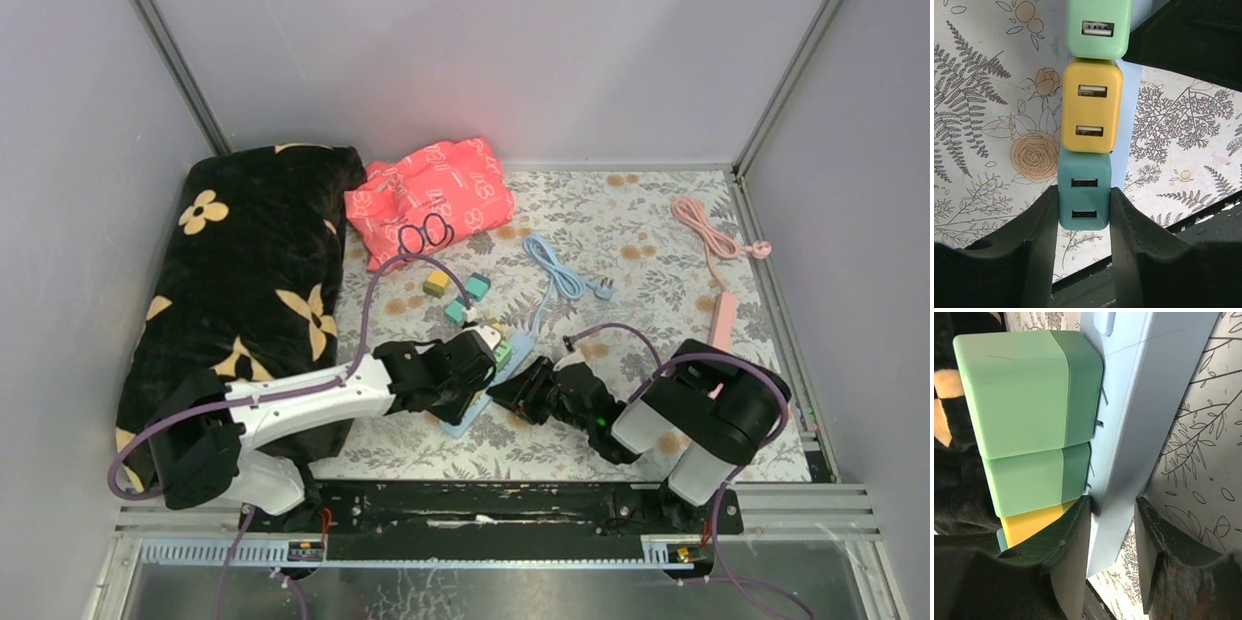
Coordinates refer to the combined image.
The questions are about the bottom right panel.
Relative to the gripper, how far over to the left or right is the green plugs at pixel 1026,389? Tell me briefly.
I'd say 1.1 in to the left.
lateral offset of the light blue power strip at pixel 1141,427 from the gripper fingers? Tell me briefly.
About 0.4 in to the right.
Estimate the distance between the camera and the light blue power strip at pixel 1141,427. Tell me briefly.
It's roughly 4.1 in from the lens.
